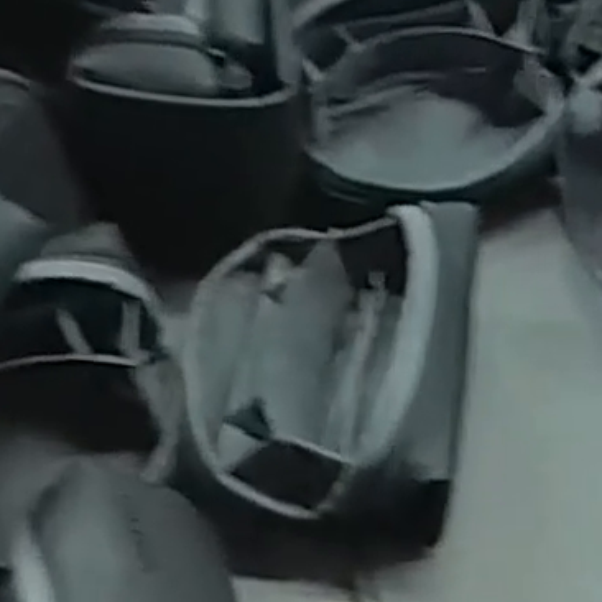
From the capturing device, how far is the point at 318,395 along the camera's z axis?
1.858 feet

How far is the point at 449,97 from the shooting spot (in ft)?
2.30

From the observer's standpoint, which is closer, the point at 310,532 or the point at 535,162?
the point at 310,532

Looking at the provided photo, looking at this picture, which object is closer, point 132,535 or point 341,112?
point 132,535

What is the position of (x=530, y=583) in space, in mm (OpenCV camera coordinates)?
(114, 140, 518)

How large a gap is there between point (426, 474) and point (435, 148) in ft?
0.87

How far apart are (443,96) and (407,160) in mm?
67

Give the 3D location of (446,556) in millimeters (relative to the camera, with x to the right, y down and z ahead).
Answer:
(73, 127, 523)

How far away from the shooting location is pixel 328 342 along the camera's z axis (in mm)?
579

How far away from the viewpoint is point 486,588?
1.697 feet

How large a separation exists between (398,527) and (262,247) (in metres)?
0.17

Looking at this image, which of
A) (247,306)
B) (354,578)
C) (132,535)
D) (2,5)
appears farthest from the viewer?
(2,5)

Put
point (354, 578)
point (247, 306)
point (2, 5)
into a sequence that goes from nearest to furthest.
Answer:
1. point (354, 578)
2. point (247, 306)
3. point (2, 5)

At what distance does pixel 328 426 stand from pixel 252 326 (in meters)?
0.07

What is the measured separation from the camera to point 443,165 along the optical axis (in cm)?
64.8

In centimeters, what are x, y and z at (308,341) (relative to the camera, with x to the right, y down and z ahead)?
(0.4, 2.2, 57.3)

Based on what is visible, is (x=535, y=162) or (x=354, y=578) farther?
(x=535, y=162)

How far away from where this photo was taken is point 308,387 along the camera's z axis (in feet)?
1.86

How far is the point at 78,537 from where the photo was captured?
414 mm

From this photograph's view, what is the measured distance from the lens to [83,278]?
0.53m

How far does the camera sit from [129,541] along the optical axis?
42.4 cm

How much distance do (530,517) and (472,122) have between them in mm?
265

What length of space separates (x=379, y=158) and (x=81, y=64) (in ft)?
0.68
